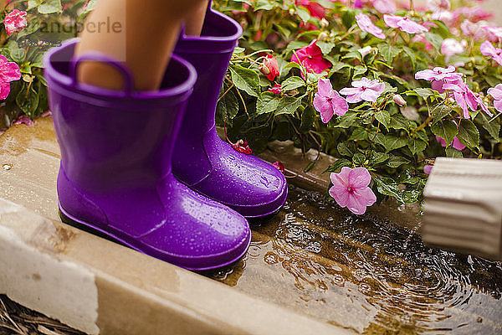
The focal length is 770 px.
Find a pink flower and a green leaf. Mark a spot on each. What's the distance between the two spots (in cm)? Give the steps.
Pink flower: at (438, 74), depth ~ 76.1 cm
Green leaf: at (390, 141), depth ~ 77.0 cm
Difference across the image ~ 8.1 cm
Depth difference = 77.0 - 76.1 = 0.9 cm
Straight-line distance = sqrt(difference across the image**2 + depth difference**2) = sqrt(8.1**2 + 0.9**2) = 8.1 cm
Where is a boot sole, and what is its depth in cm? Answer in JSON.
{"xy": [124, 243], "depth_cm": 65.5}
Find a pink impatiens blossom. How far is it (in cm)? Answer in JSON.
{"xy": [352, 189], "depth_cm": 73.4}
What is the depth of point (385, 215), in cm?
75.9
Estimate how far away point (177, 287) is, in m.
0.61
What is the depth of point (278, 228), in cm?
72.6
